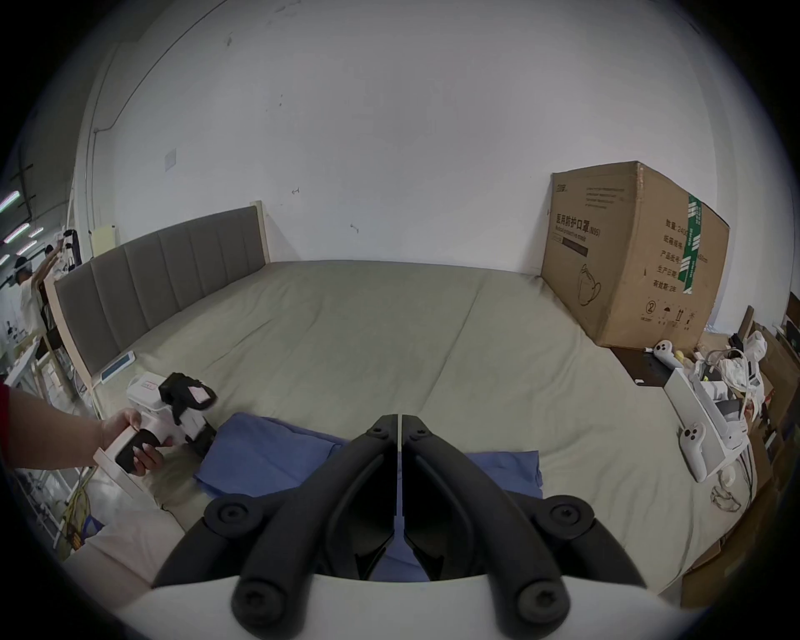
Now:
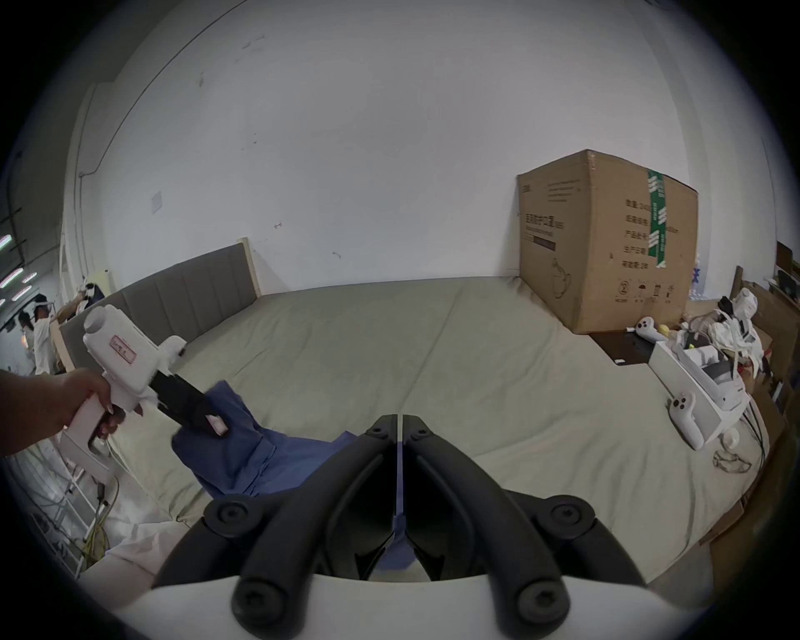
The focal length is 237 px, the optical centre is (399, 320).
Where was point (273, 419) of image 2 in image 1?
[274, 402]
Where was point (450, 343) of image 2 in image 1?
[473, 337]
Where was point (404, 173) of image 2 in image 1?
[437, 152]
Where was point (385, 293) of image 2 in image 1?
[403, 274]
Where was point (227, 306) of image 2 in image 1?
[233, 270]
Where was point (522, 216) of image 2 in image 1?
[553, 215]
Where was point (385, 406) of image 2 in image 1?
[404, 402]
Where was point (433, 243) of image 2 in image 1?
[457, 229]
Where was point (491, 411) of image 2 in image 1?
[518, 418]
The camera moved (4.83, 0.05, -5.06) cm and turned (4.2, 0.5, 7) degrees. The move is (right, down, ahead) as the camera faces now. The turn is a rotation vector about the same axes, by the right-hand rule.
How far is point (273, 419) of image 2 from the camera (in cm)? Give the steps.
In image 1: (274, 402)
Lens distortion: too large to triangulate
Estimated depth ≈ 39.5 cm
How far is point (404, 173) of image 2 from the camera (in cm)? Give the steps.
In image 1: (437, 152)
Lens distortion: too large to triangulate
Estimated depth ≈ 96.9 cm
